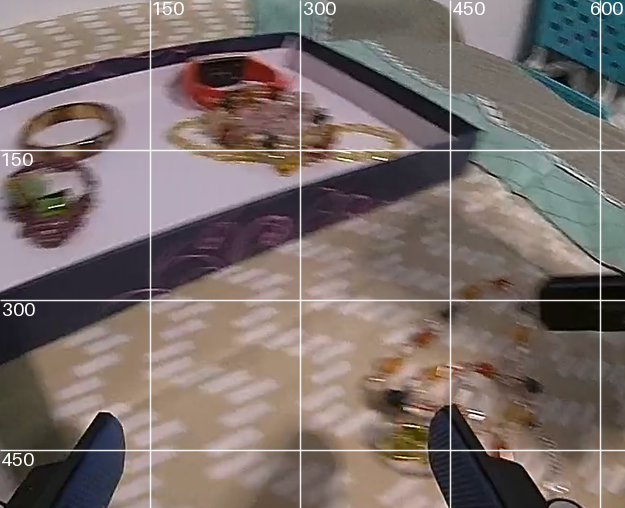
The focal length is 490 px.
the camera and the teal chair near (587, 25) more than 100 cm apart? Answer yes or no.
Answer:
no
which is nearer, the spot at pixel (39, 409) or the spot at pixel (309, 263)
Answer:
spot at pixel (39, 409)
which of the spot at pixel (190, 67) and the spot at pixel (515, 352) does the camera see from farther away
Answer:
spot at pixel (190, 67)
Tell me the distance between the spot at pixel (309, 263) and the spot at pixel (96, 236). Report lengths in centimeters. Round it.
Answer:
9
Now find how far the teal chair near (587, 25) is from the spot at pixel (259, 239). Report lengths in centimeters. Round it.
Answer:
84
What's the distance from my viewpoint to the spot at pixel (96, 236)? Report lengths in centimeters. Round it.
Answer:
20
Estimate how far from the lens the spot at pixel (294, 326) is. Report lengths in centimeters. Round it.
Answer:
18
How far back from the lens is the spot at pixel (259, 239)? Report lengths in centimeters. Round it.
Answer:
20
